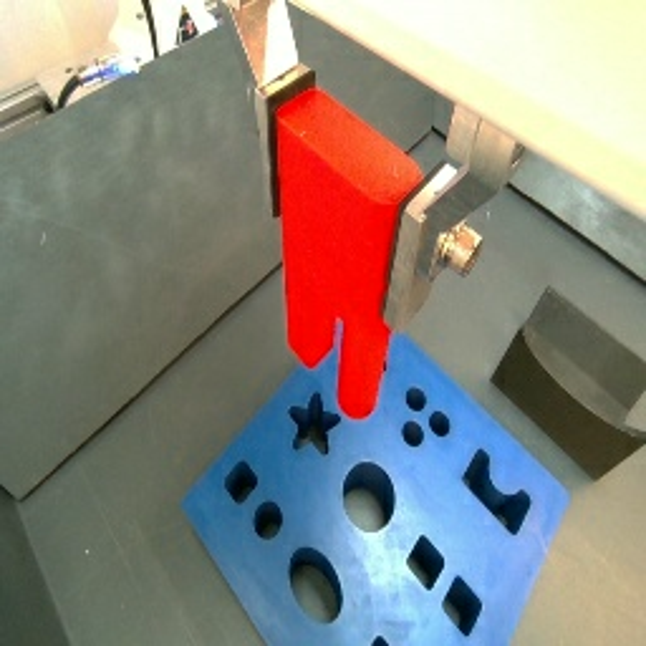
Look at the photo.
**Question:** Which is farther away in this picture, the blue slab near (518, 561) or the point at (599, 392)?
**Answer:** The point at (599, 392).

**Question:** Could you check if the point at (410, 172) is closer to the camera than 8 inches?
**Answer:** Yes.

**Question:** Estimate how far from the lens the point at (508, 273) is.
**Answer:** 49.9 centimetres.

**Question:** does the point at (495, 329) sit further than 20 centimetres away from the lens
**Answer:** Yes.

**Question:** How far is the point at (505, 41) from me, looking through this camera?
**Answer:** 6.9 centimetres.

